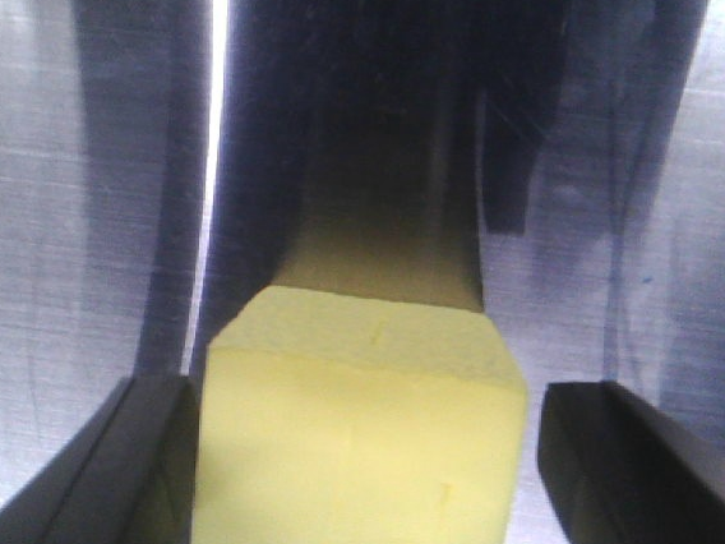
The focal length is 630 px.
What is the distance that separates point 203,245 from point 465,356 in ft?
0.26

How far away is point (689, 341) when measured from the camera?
164mm

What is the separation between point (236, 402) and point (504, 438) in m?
0.05

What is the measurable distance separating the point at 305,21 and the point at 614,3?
0.242 feet

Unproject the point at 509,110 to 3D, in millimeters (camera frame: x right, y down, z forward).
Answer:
(36, -40, 156)

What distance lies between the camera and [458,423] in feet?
0.36

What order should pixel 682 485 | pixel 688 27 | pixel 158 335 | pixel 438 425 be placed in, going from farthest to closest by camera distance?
pixel 158 335 → pixel 688 27 → pixel 438 425 → pixel 682 485

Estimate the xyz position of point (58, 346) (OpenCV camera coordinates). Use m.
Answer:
(-0.083, 0.020, 0.174)

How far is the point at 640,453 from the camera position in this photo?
3.71 inches

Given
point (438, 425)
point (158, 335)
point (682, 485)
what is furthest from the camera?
point (158, 335)

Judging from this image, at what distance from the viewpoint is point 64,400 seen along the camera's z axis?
177 millimetres

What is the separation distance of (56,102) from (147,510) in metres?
0.12

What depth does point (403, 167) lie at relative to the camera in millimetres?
160

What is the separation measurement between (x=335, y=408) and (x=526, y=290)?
7.5 centimetres

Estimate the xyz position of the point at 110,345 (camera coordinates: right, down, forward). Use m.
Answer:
(-0.068, 0.020, 0.173)

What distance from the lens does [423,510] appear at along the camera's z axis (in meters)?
0.11

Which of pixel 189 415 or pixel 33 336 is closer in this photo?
pixel 189 415

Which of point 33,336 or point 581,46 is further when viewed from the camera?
point 33,336

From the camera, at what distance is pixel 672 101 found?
0.505 feet

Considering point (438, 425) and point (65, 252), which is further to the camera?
point (65, 252)

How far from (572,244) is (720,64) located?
5.4 centimetres

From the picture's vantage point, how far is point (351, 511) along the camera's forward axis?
0.11m

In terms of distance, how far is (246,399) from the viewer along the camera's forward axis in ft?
0.36
